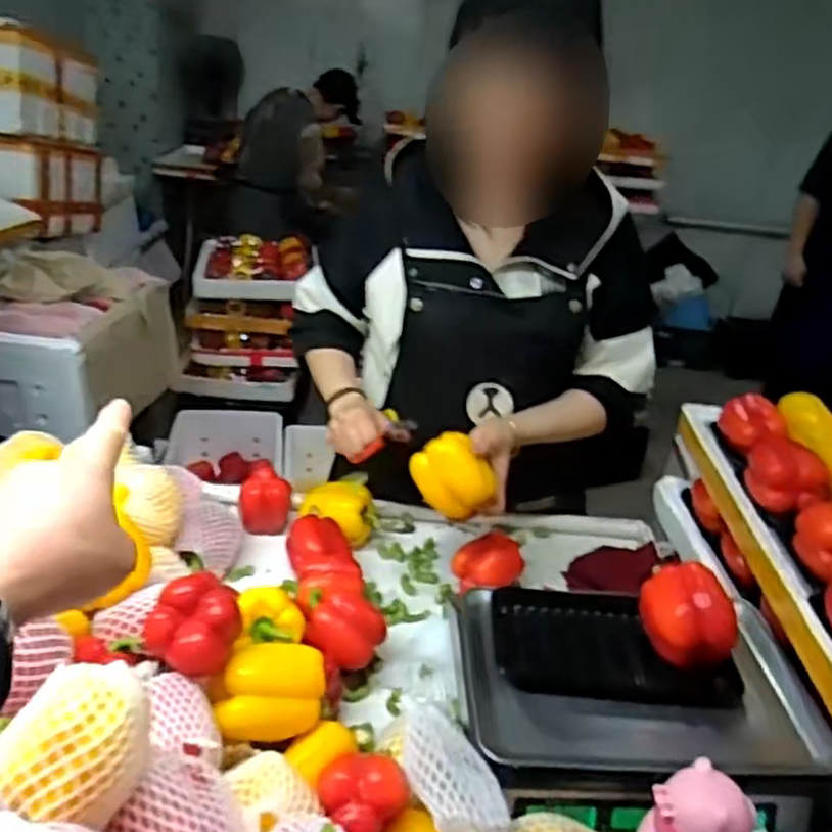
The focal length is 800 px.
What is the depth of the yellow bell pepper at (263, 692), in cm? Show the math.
Endpoints: (219, 690), (326, 690)
Actual size ≈ 9.9 cm
Size in pixels = 326 - 219 = 107 px
Distance from the camera = focal length · actual size / size in pixels = 800 · 9.9 / 107 = 74.0 cm
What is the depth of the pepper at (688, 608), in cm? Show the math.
Endpoints: (688, 562), (688, 668)
Actual size ≈ 10.7 cm
Size in pixels = 668 - 562 = 106 px
Distance from the camera = focal length · actual size / size in pixels = 800 · 10.7 / 106 = 80.8 cm
